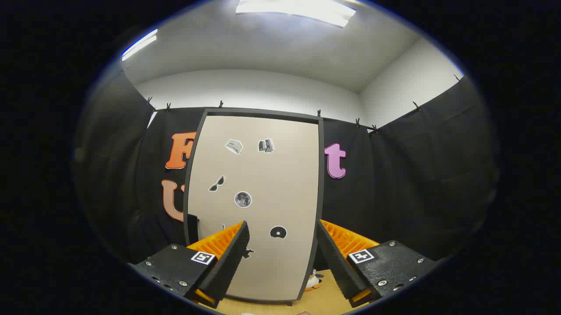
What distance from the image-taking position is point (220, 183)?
12.53 inches

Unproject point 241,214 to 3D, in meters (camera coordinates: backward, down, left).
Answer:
(-0.305, 0.137, 0.101)

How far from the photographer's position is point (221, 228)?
0.289 meters

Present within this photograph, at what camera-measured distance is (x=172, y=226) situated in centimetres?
62.2

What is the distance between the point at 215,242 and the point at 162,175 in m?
0.991

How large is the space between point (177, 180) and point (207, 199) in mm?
653

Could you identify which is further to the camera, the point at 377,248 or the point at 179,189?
the point at 179,189

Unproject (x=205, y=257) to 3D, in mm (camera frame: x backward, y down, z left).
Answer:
(-59, 67, 48)

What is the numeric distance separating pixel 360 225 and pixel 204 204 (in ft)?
3.659

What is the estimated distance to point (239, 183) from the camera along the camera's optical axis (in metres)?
0.324

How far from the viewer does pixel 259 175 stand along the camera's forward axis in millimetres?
335

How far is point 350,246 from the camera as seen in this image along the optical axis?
0.262ft

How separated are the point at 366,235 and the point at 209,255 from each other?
1235 millimetres

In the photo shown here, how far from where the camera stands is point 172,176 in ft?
2.376

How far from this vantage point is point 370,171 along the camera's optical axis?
1040 millimetres

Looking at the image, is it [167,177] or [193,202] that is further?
[167,177]

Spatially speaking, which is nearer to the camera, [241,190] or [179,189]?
[241,190]
